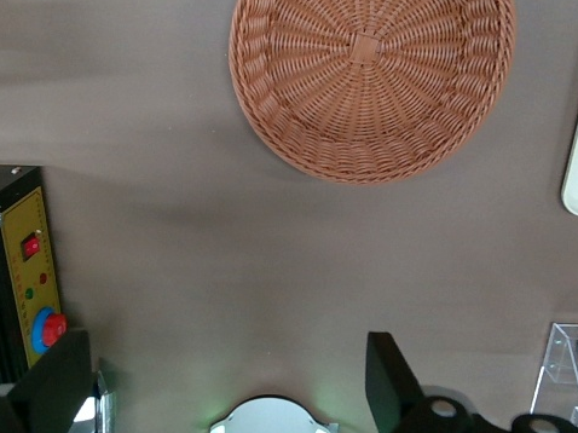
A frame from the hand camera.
* **the basket at x=371, y=39 relative to gripper:** 13.2 centimetres right / 15.7 centimetres up / 39.1 centimetres forward
